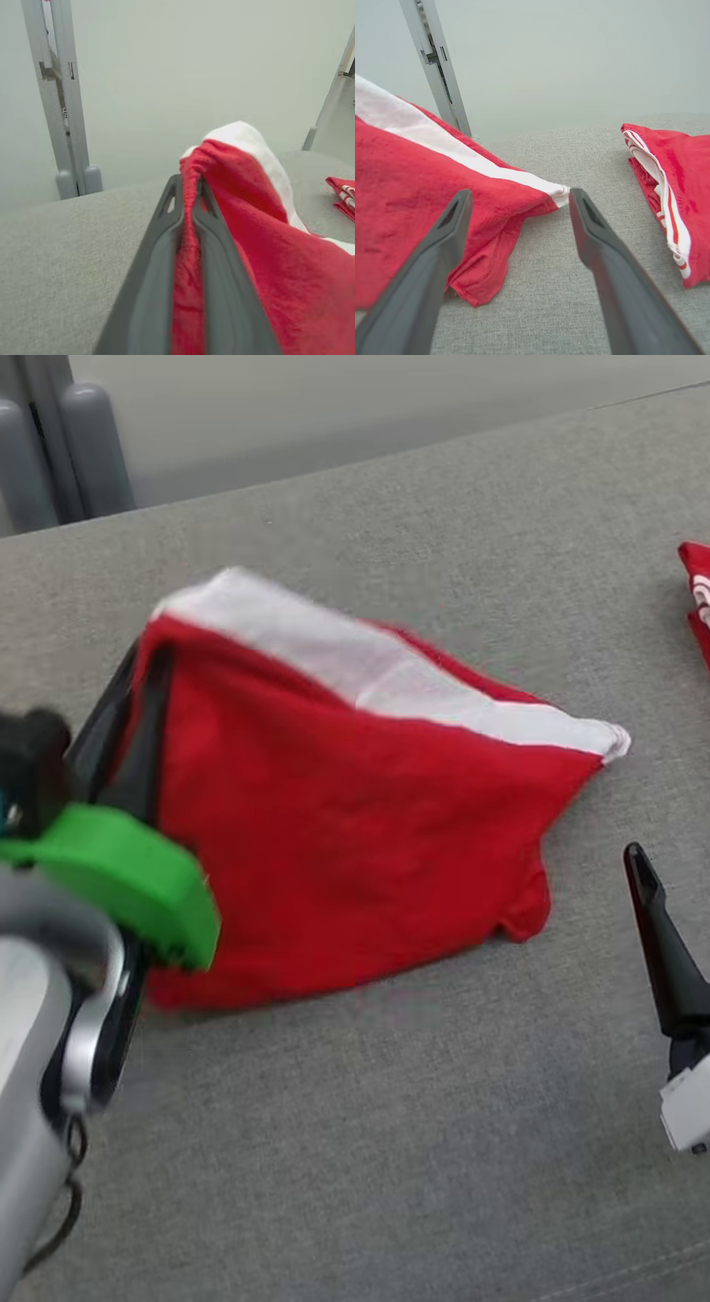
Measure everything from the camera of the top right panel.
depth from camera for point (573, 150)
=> 35.2 cm.
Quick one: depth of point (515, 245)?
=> 22.1 cm.
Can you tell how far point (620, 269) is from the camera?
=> 7.3 cm.
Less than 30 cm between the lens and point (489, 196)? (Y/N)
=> Y.
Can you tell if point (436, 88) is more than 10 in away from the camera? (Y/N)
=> Y.
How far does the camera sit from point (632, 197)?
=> 25.9 cm.
